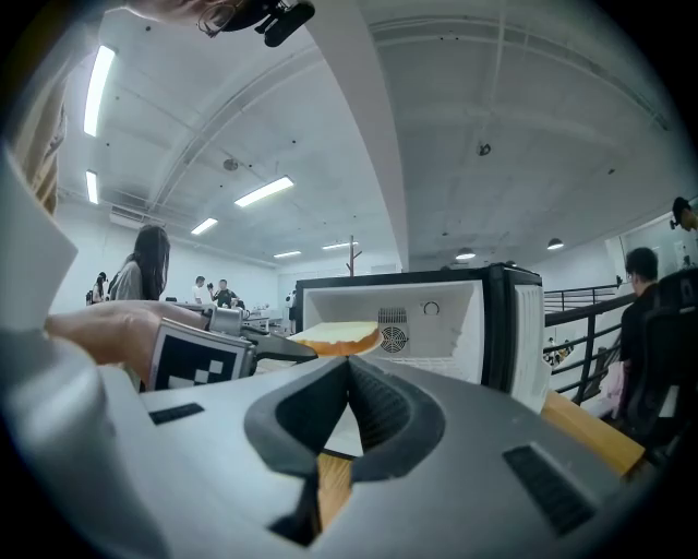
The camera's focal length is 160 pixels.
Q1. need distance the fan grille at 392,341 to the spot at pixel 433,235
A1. The distance separating the fan grille at 392,341 and the spot at pixel 433,235 is roughly 16.2 ft.

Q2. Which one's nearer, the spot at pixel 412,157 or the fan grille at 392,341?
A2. Weighing the spot at pixel 412,157 against the fan grille at 392,341 for camera distance, the nearer is the fan grille at 392,341.

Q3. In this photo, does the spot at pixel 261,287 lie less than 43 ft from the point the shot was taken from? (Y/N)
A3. Y

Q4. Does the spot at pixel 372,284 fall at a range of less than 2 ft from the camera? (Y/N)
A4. Y

